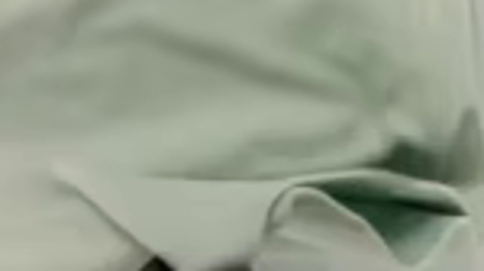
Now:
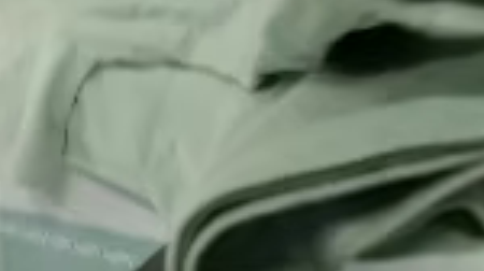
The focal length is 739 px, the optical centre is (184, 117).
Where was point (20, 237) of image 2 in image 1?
out of view
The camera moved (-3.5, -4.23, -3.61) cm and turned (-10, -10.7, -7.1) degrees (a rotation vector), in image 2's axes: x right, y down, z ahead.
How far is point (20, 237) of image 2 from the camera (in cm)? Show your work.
Same point in image 1: out of view, so can't triangulate
Estimated depth ≈ 60.8 cm
